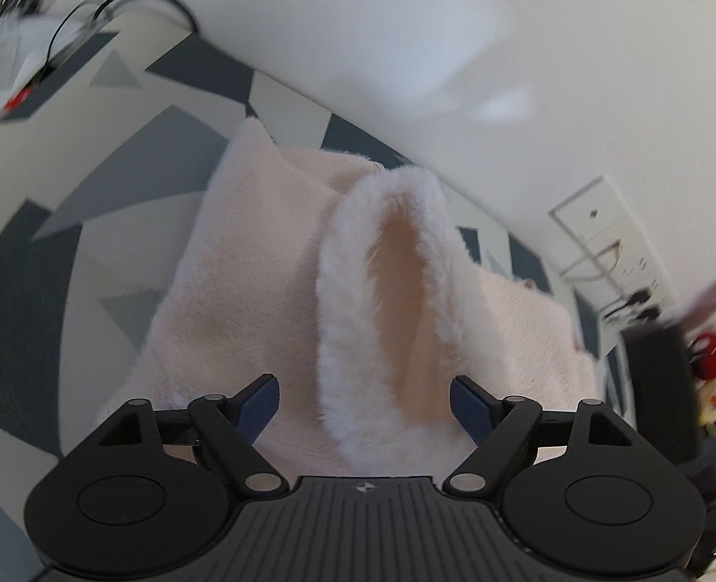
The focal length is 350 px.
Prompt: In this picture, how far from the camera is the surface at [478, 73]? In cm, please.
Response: 27.9 cm

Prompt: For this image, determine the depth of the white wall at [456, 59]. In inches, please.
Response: 10.7 in

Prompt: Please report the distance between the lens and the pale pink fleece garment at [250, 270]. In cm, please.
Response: 18.1 cm

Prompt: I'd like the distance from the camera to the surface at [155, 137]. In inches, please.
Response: 8.3 in

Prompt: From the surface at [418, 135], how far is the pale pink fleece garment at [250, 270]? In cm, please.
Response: 26.4 cm

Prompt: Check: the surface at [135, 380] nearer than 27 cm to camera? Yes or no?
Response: yes

